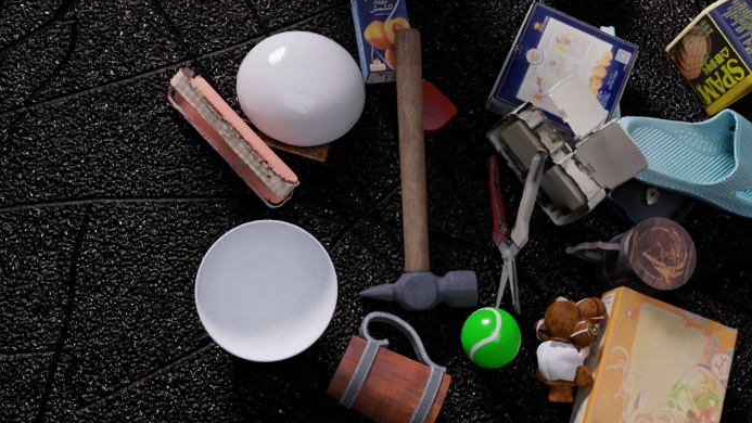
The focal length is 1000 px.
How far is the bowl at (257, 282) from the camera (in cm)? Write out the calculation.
Edge pixels: (194, 291), (338, 291)
Actual size ≈ 15.2 cm
Size in pixels = 338 - 194 = 144 px
Depth = focal length × actual size / size in pixels = 1000 × 15.2 / 144 = 105.6 cm
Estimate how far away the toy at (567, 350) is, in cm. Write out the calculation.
Edge pixels: (564, 297), (564, 402)
Actual size ≈ 11.6 cm
Size in pixels = 402 - 297 = 105 px
Depth = focal length × actual size / size in pixels = 1000 × 11.6 / 105 = 110.5 cm
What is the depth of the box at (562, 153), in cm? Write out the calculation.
Edge pixels: (520, 105), (597, 205)
Actual size ≈ 14.2 cm
Size in pixels = √((597 - 520)² + (205 - 105)²) = 126 px
Depth = focal length × actual size / size in pixels = 1000 × 14.2 / 126 = 112.7 cm
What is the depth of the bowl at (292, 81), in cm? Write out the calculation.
Edge pixels: (236, 88), (364, 88)
Actual size ≈ 14.7 cm
Size in pixels = 364 - 236 = 128 px
Depth = focal length × actual size / size in pixels = 1000 × 14.7 / 128 = 114.8 cm
